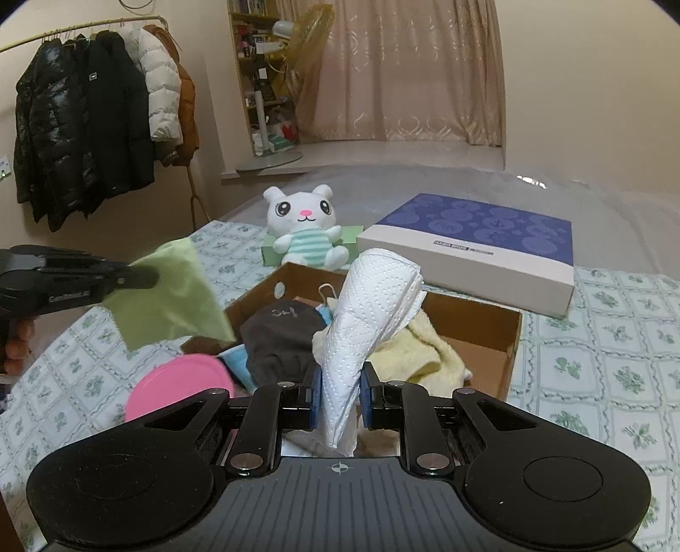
- Which is the far one, the point at (x=71, y=301) or the point at (x=284, y=242)?
- I'd go with the point at (x=284, y=242).
- Which is the far one, the point at (x=574, y=141) or the point at (x=143, y=230)?
- I'd go with the point at (x=143, y=230).
- Which is the far one, the point at (x=127, y=142) or the point at (x=321, y=68)?
- I'd go with the point at (x=321, y=68).
- How far is the point at (x=304, y=83) from me, looking through this camera?
- Approximately 1851 mm.
